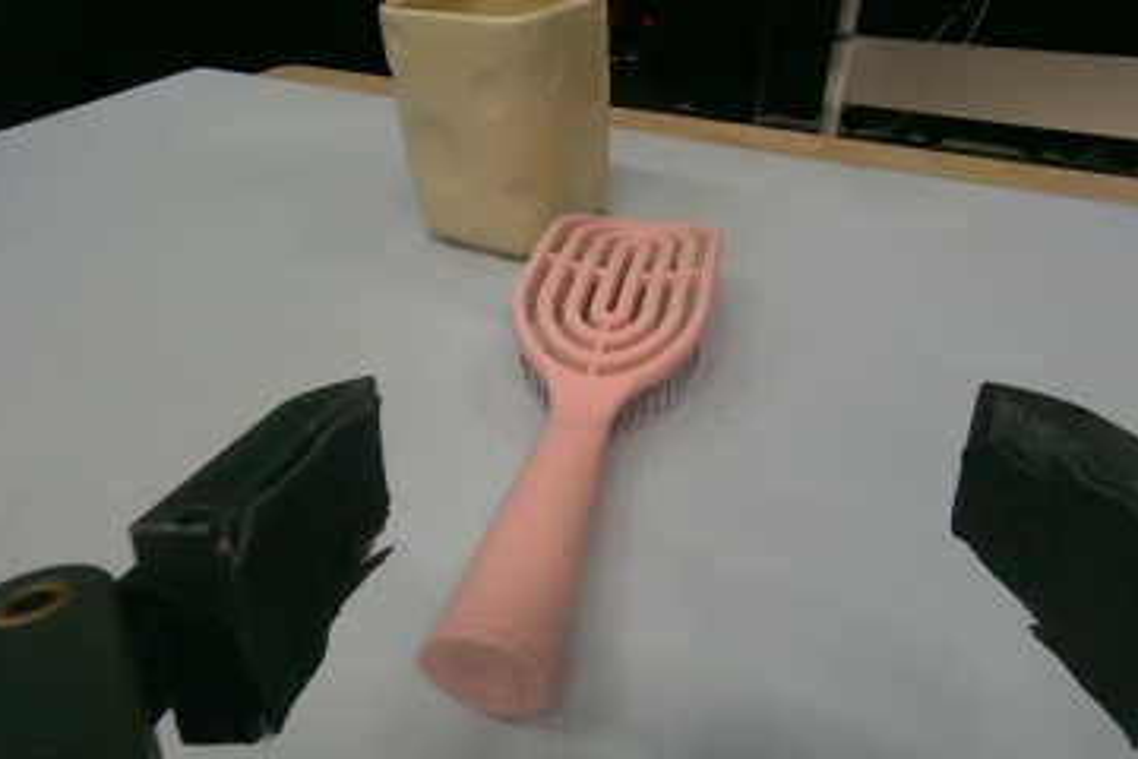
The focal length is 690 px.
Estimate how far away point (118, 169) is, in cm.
45.1
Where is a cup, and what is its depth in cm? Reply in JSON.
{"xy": [501, 61], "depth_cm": 27.6}
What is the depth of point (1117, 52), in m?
1.52
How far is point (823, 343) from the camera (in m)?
0.28
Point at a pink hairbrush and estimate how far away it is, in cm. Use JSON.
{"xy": [611, 302], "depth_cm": 25.9}
